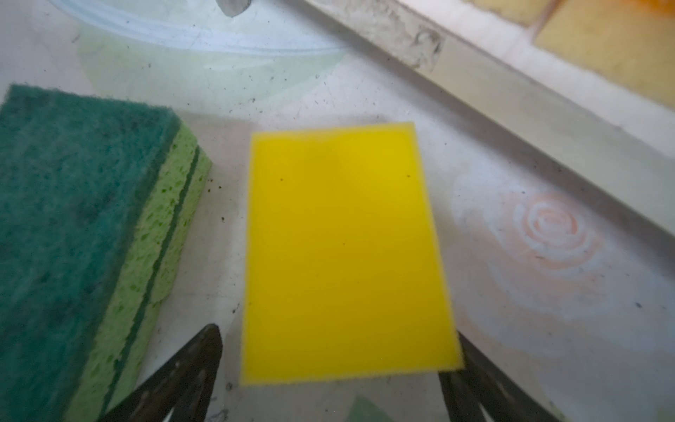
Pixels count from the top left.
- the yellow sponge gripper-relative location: Right 0.7 centimetres, up 3.6 centimetres, forward 0.6 centimetres.
